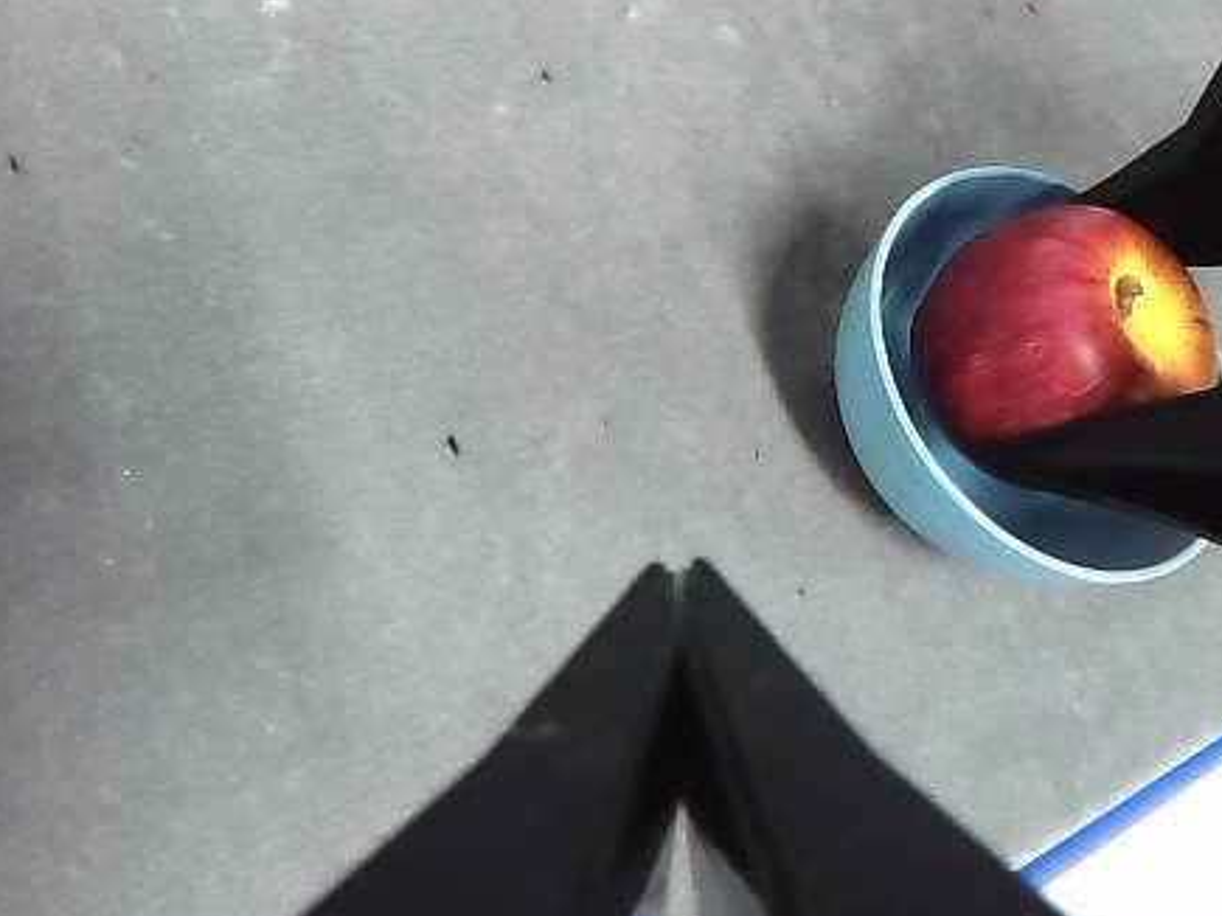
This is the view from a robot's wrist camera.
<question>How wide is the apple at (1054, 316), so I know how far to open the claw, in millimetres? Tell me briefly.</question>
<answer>The breadth of the apple at (1054, 316) is about 76 millimetres.</answer>
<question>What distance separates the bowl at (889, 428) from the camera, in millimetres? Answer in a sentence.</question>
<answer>The estimated depth of the bowl at (889, 428) from the camera is 336 millimetres.</answer>
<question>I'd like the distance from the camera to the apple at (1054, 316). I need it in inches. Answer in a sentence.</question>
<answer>The distance from the camera to the apple at (1054, 316) is 13.0 inches.</answer>
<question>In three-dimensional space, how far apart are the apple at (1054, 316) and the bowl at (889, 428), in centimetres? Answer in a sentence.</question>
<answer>The actual distance between the apple at (1054, 316) and the bowl at (889, 428) is close to 5.2 centimetres.</answer>
